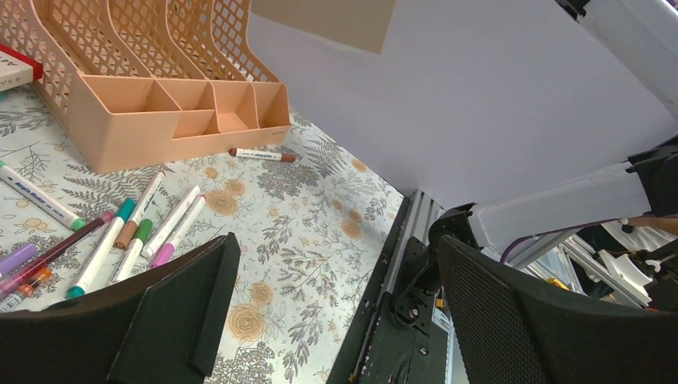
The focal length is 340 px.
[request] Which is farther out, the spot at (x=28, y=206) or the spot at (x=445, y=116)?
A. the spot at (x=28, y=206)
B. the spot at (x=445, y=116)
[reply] B
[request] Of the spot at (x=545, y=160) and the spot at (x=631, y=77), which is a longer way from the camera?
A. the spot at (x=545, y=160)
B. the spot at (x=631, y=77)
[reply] A
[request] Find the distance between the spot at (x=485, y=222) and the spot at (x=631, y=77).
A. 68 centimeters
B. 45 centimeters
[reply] B
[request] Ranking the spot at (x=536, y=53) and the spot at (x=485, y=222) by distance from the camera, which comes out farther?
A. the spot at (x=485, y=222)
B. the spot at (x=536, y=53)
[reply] B
